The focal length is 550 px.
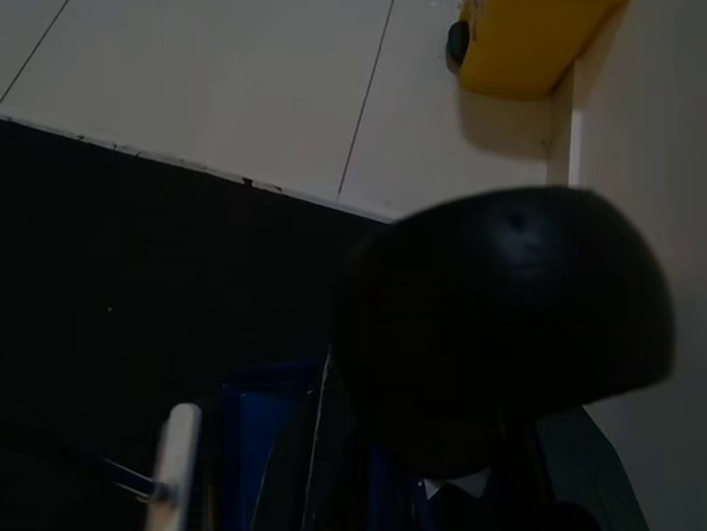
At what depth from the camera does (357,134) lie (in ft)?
2.907

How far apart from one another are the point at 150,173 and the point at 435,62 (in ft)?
1.707

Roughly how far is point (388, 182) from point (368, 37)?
29.7 centimetres

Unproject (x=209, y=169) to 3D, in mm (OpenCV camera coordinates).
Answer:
(-217, -146, 833)

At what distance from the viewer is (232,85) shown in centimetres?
89.3

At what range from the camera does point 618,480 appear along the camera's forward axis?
0.234 ft

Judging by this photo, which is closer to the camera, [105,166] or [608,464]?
[608,464]

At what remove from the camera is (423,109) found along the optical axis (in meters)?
0.919

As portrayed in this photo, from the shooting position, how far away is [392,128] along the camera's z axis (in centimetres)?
89.7

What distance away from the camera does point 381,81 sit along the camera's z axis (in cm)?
93.0

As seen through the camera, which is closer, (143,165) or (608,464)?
(608,464)

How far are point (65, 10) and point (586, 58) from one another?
857 mm

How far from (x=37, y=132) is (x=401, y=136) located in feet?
1.820

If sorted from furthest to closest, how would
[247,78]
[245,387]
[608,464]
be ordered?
[247,78]
[245,387]
[608,464]

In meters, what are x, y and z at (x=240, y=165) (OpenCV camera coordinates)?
(-0.172, -0.154, 0.843)

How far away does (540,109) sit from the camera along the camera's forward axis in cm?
94.7

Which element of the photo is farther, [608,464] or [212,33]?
[212,33]

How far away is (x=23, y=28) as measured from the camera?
0.892 m

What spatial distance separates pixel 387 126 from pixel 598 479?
868mm

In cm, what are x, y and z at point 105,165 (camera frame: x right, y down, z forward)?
(-36.4, -14.8, 81.6)

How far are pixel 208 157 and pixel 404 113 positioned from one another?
32.8cm

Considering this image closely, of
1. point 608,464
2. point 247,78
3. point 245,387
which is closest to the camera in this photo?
point 608,464

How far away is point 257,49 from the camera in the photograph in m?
0.924
